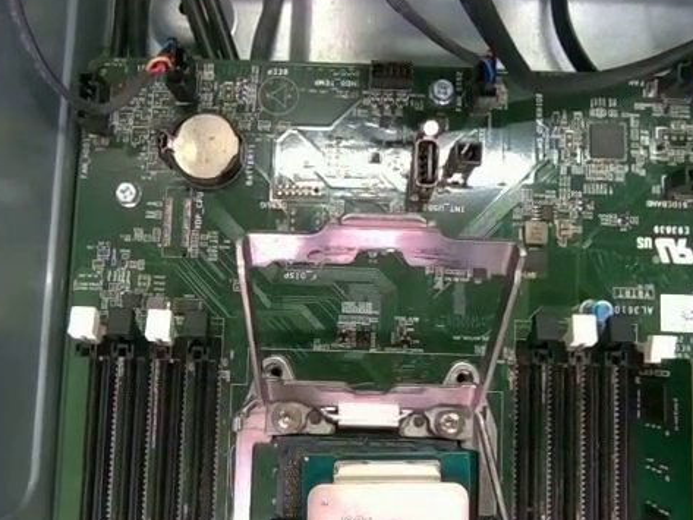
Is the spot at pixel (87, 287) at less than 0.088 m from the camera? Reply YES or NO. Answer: NO
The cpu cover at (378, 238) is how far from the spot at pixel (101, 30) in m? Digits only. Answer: 0.116
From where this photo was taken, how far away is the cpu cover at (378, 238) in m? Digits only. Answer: 0.176
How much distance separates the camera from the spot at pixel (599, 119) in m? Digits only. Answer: 0.183
